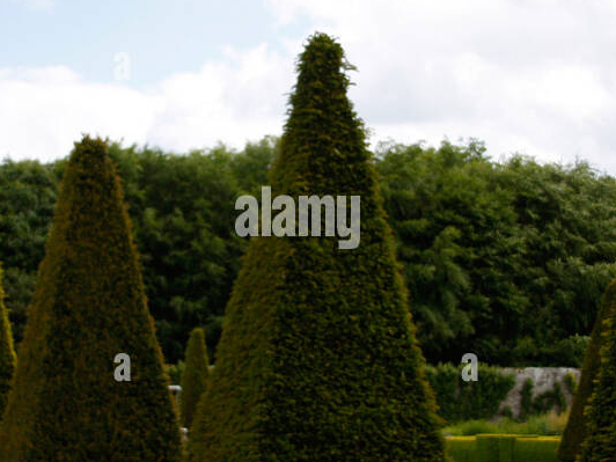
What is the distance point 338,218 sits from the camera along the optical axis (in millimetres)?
15156

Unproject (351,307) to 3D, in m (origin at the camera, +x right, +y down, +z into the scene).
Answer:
(0.49, 0.87, 14.93)

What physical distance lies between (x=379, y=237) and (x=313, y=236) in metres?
0.87

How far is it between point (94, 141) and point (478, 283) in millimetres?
40306

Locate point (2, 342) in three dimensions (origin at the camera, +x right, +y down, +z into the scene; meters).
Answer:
(-5.60, 2.04, 24.14)

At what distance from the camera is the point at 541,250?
62.3m

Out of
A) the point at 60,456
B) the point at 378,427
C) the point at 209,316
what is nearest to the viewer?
the point at 378,427

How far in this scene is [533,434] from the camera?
42.9 metres

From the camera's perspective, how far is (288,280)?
14.8 meters

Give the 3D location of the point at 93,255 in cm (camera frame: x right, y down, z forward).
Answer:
(-333, 38, 2043)

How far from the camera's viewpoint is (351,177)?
15.4 metres

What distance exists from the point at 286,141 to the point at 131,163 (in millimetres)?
44927

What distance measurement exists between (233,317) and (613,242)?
51191mm

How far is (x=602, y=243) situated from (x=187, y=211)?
20.1 m

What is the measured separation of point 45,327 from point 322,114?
680cm

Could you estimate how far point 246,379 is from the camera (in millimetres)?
14700

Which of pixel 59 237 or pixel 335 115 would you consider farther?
pixel 59 237

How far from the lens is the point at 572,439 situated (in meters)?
31.4

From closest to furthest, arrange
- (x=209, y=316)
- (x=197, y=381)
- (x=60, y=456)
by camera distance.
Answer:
1. (x=60, y=456)
2. (x=197, y=381)
3. (x=209, y=316)

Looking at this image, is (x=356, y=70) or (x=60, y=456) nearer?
(x=356, y=70)

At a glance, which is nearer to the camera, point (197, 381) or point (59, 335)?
point (59, 335)

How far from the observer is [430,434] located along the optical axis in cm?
1491

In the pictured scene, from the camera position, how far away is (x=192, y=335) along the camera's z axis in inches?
1533
